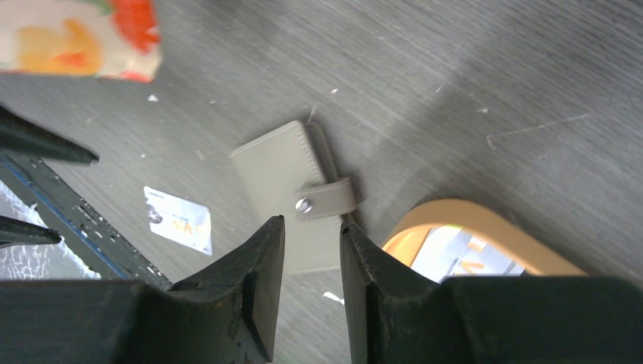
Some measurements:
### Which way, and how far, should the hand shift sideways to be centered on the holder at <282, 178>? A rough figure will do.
Left 0.02m.

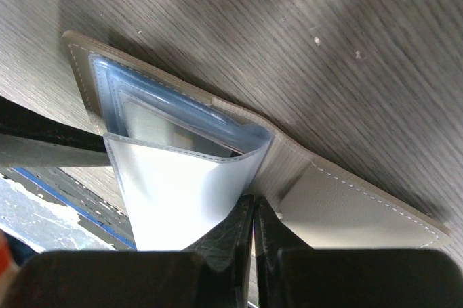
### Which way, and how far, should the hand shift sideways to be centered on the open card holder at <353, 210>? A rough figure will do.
Right 0.04m.

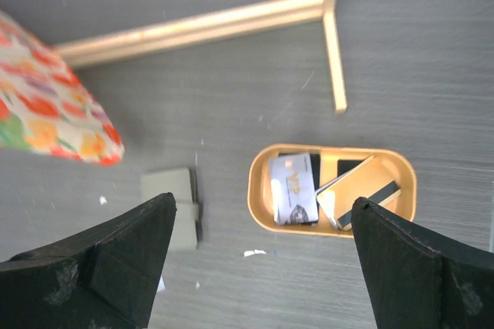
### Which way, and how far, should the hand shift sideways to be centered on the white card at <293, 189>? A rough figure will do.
Right 0.04m.

